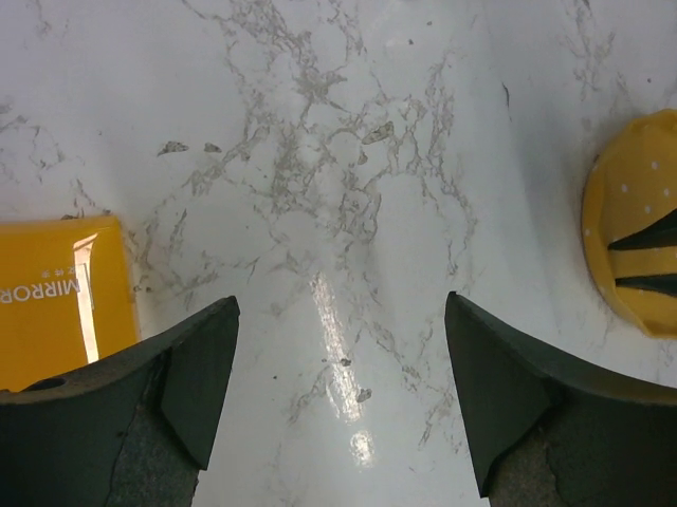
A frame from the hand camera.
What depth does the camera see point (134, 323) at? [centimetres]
21.3 centimetres

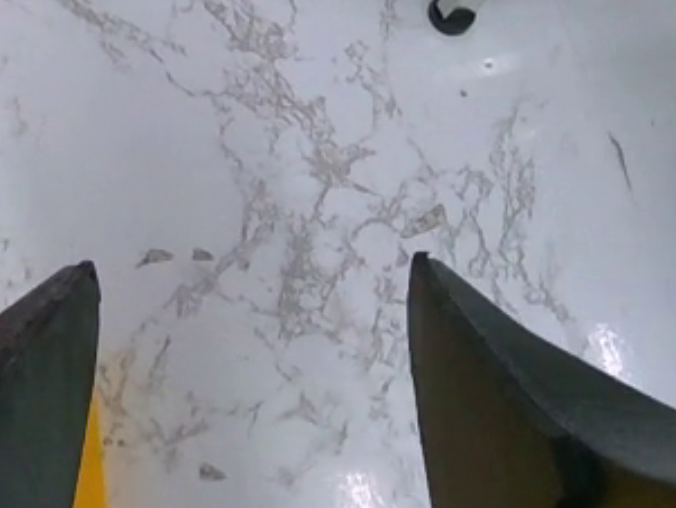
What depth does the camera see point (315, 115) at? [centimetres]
41.1 centimetres

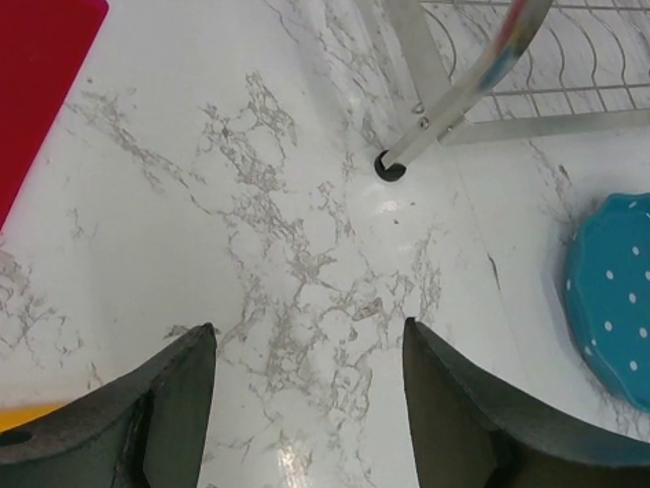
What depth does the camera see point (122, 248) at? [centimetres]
31.4 centimetres

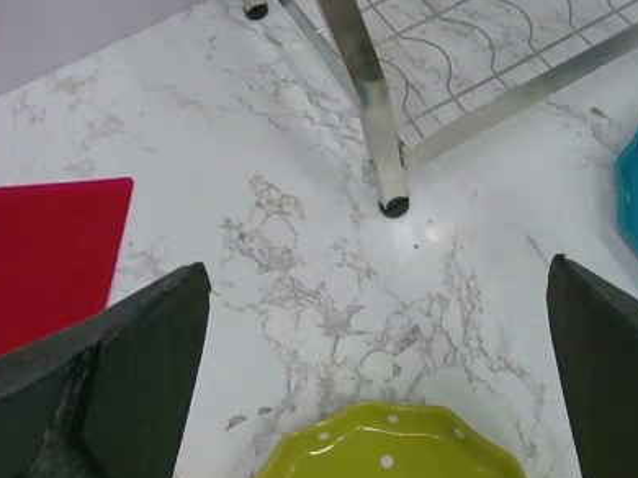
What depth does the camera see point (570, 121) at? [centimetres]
49.0 centimetres

